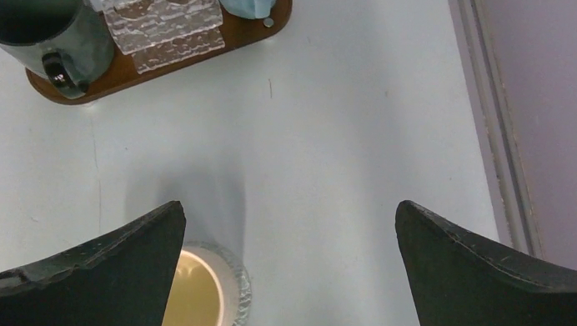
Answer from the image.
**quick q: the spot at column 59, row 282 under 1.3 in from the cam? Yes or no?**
no

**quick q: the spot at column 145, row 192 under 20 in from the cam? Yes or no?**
yes

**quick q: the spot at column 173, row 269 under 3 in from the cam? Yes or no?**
no

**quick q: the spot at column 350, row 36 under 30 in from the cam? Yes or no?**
yes

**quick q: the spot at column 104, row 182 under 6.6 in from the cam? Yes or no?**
no

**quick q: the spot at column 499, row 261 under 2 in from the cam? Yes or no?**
no

